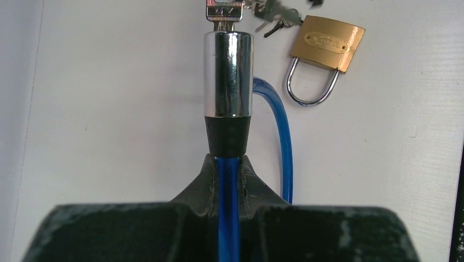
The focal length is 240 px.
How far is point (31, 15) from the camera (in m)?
0.490
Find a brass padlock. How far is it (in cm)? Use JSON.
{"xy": [329, 37], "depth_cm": 25.8}
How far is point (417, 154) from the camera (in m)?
0.236
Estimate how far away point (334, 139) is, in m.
0.266
